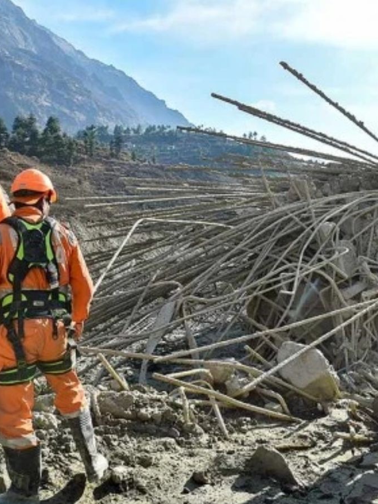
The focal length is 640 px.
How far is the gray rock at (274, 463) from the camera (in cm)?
373.4
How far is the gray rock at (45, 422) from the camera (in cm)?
382.4
